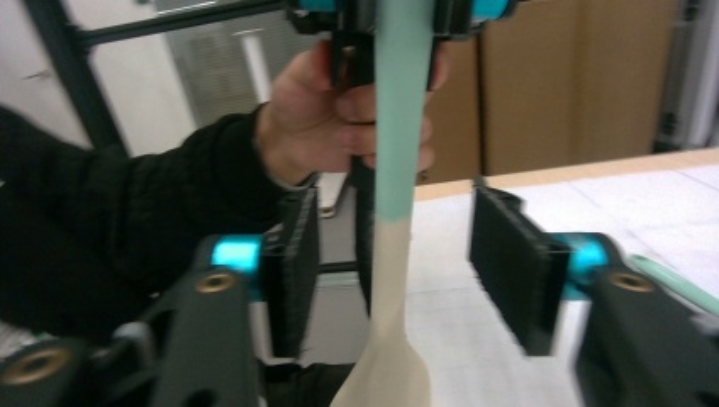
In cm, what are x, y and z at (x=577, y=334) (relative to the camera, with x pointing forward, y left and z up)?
(25.8, -15.3, -9.4)

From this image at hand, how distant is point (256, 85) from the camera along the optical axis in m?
1.968

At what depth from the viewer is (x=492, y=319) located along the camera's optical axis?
28.5 centimetres

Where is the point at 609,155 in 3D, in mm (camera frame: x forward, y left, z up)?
(1732, -1181, 224)

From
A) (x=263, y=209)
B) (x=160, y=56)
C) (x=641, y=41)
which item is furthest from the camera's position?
(x=160, y=56)

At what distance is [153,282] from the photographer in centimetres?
35.4

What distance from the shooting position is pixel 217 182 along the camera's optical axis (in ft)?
0.915

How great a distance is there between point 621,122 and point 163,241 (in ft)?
6.432

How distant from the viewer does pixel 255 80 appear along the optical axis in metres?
1.938

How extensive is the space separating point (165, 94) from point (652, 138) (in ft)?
8.237

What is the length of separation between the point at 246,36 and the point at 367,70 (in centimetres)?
211.6

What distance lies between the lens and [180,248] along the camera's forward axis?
323mm

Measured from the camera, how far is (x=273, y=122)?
23.1 centimetres

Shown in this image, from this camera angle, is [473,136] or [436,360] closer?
[436,360]

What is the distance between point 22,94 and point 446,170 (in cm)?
206.7

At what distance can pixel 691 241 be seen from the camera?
331 millimetres

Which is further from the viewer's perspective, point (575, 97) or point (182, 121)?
point (182, 121)
